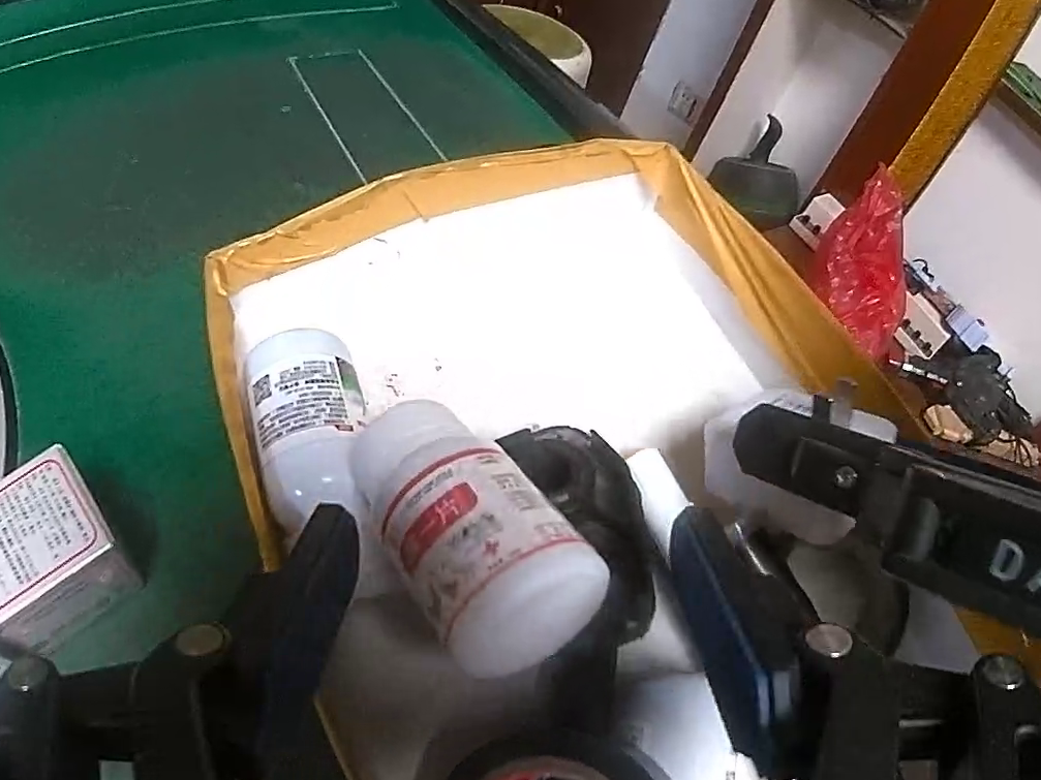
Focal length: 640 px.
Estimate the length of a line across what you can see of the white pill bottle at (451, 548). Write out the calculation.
True span ~ 3.2 cm
Edges: (407, 589), (527, 479)
Apparent span = sqrt((527 - 407)**2 + (589 - 479)**2) = 163 px
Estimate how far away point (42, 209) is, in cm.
22.0
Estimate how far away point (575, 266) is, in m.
0.231
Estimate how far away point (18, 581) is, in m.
0.111
